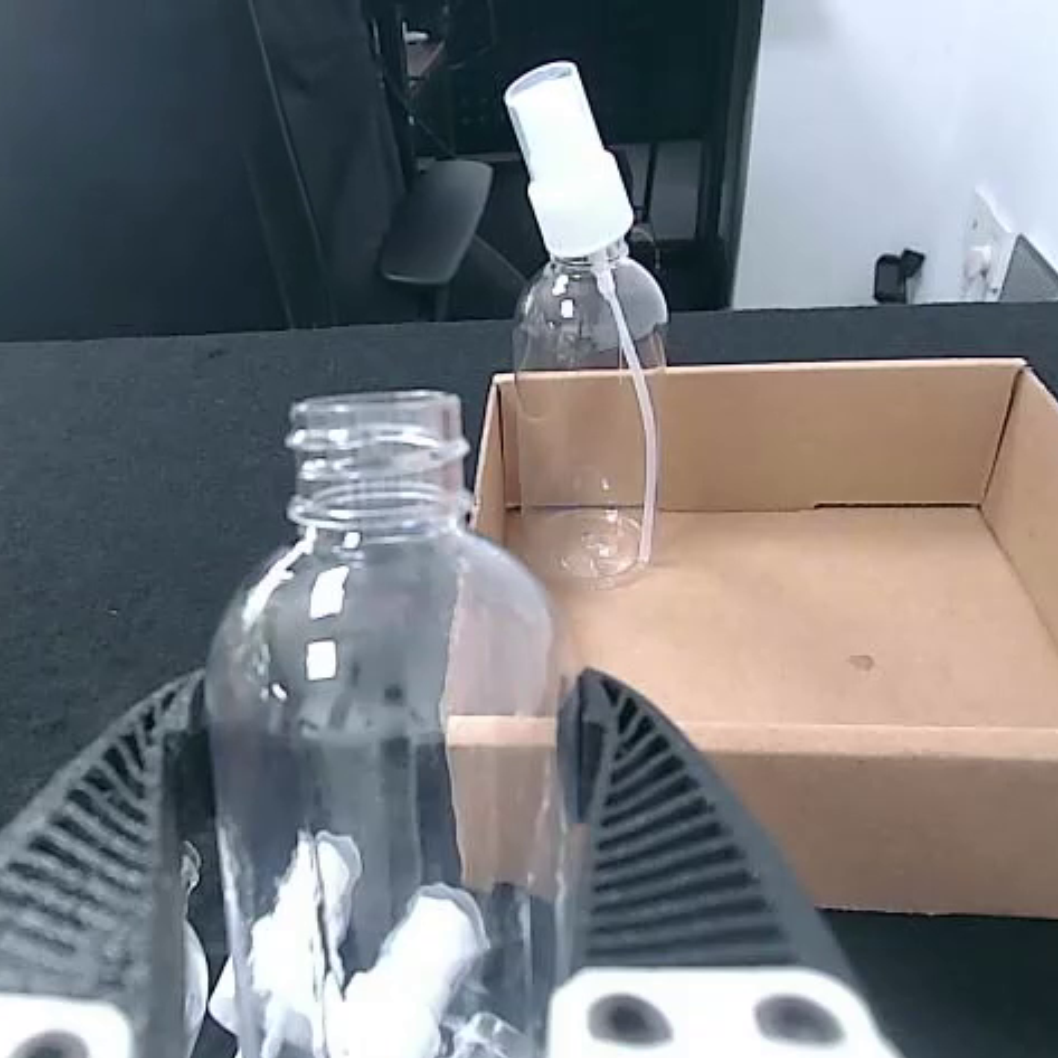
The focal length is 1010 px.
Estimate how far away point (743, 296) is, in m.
1.747
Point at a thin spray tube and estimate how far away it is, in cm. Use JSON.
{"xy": [598, 258], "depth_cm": 27.0}
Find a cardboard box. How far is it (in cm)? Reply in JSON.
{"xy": [873, 616], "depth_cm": 29.5}
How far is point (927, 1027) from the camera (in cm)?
19.9
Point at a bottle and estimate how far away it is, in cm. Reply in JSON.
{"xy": [593, 307], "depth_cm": 27.6}
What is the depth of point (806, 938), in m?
0.083
